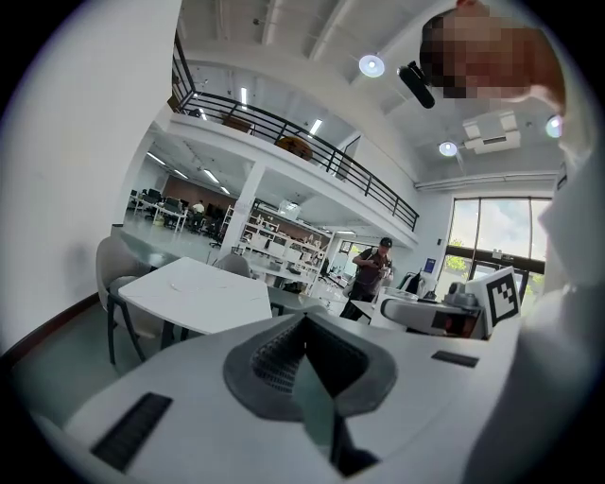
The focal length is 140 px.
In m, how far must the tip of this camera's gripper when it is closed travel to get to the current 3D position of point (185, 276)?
0.950

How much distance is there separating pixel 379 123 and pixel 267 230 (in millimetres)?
4675

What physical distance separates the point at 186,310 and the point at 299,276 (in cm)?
310.6

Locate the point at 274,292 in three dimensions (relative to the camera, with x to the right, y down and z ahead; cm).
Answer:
(-64.4, 109.7, 304.1)

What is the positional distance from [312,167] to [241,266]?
2.428 meters

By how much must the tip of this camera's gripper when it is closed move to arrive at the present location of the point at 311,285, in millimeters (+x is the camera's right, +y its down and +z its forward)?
(191, 1022, 3467)

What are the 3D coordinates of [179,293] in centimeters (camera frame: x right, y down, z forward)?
(-60.3, 24.4, 54.3)

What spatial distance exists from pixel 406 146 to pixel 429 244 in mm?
3469

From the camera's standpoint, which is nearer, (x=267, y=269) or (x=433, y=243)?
(x=267, y=269)

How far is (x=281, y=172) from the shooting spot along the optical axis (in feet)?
8.885

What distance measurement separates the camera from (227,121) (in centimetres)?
241.3

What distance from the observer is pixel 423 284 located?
3.397 meters

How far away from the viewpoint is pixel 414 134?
331.2 centimetres

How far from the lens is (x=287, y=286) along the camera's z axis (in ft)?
11.031

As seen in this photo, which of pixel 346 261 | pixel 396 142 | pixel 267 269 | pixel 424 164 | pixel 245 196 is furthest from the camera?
pixel 346 261

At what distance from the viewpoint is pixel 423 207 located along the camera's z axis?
4332 mm

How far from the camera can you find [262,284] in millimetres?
1137

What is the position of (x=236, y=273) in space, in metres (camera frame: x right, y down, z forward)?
(-0.713, 0.326, 1.428)

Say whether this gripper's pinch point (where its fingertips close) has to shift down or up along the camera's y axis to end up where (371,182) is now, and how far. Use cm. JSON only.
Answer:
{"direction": "up", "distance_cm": 173.6}

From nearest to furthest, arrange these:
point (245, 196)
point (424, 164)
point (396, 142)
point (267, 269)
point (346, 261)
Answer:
point (245, 196)
point (267, 269)
point (396, 142)
point (424, 164)
point (346, 261)

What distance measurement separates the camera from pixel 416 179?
169.72 inches

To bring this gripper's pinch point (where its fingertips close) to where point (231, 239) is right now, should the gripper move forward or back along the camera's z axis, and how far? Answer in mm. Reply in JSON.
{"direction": "forward", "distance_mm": 2464}

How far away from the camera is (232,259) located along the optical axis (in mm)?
1416

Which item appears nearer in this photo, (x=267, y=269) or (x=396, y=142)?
(x=267, y=269)

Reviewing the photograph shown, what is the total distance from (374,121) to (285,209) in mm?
3953

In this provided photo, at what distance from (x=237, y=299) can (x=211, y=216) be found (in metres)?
6.742

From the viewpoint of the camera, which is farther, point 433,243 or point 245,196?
point 433,243
